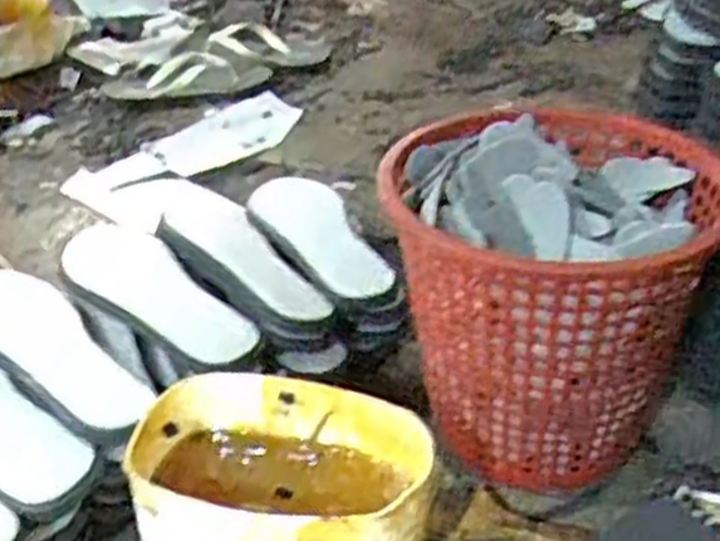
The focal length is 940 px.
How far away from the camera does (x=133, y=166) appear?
4.048ft

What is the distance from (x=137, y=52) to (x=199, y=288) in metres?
0.839

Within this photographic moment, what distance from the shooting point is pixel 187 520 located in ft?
2.002

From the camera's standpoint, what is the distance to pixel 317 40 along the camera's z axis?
5.202ft

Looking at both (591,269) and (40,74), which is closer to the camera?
(591,269)

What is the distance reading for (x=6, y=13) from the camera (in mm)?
1360

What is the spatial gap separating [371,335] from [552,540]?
0.837 ft

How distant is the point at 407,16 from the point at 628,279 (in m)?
1.239

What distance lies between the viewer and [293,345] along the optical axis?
0.806 m

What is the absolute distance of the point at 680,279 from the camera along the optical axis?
0.639 m

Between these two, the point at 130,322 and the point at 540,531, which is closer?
the point at 540,531

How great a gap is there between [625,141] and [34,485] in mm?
525

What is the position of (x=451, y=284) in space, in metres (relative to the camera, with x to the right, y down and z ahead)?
(0.065, 0.010, 0.662)

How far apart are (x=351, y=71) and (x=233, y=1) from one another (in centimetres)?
37.0

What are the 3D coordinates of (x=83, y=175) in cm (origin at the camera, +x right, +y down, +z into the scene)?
(-35.8, -12.3, 121.8)

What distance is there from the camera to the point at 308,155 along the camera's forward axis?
49.63 inches

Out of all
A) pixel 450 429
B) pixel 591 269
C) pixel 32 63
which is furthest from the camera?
pixel 32 63

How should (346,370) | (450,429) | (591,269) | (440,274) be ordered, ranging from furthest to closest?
1. (346,370)
2. (450,429)
3. (440,274)
4. (591,269)

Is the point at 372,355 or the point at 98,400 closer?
the point at 98,400

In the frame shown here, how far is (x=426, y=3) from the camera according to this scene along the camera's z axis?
5.672 feet

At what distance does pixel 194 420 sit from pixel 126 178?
589 millimetres

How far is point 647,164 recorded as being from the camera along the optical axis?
76.6 cm

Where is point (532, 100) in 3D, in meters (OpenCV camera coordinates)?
(0.270, -0.267, 1.471)
